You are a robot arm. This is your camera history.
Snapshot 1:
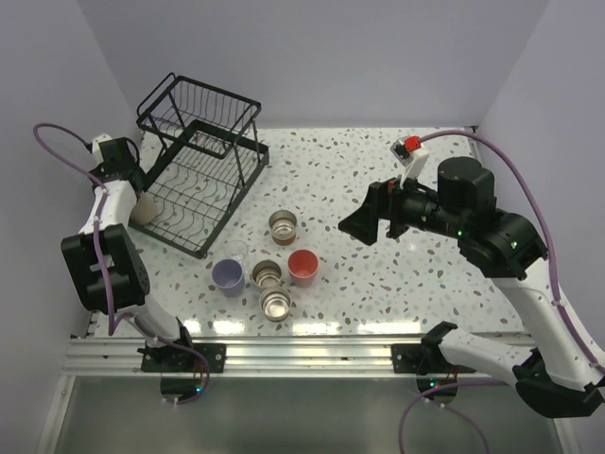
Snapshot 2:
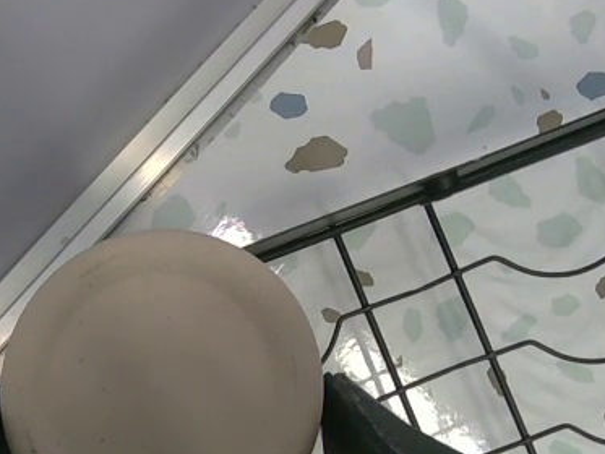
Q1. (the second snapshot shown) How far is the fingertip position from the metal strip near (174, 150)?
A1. 162 mm

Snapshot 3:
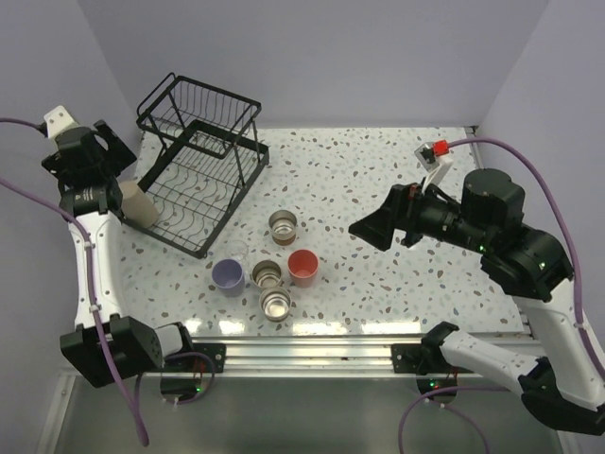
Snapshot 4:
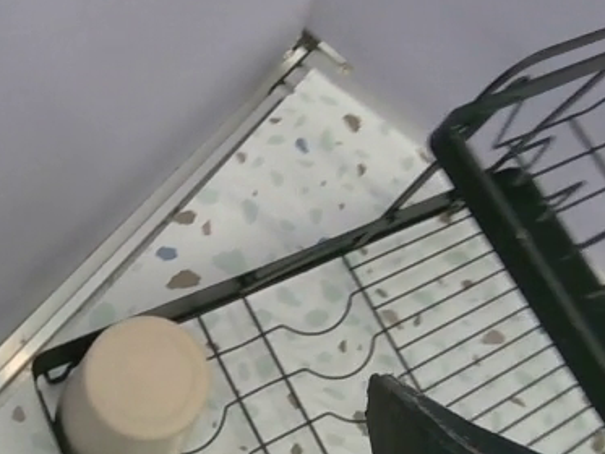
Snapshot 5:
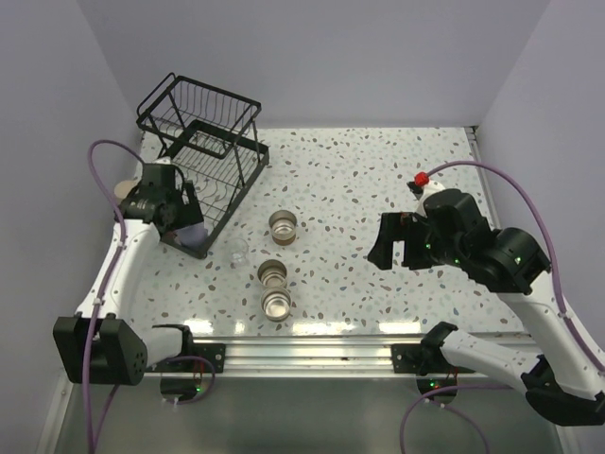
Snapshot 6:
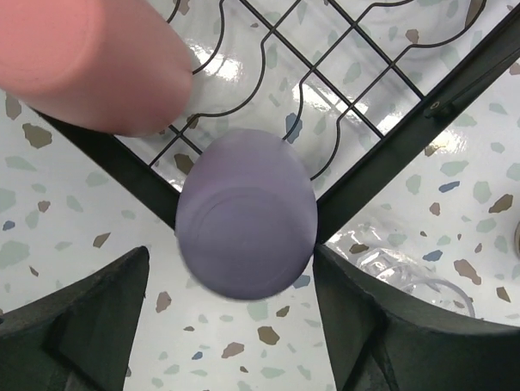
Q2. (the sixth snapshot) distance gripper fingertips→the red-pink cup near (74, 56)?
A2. 95 mm

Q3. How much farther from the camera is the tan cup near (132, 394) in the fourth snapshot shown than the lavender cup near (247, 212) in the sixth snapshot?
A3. 171 mm

